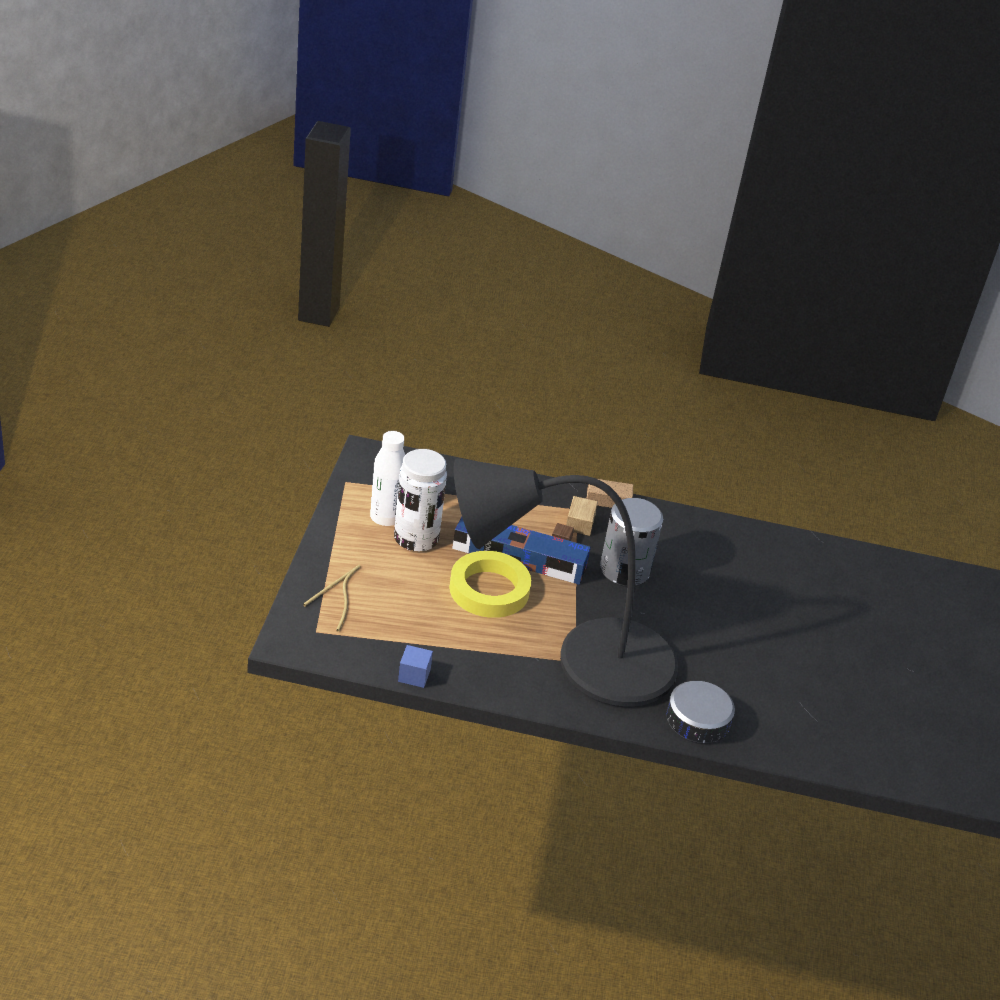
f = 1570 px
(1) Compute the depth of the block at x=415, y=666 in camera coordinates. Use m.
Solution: 2.03 meters.
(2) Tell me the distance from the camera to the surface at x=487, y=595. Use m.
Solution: 2.17 meters.
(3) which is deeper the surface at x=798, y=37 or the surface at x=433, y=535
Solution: The surface at x=798, y=37.
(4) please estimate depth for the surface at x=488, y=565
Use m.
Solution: 2.23 meters.
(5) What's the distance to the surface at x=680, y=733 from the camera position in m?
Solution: 2.03 meters.
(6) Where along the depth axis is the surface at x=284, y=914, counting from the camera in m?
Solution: 2.79 meters.
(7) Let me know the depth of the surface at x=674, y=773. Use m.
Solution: 3.16 meters.
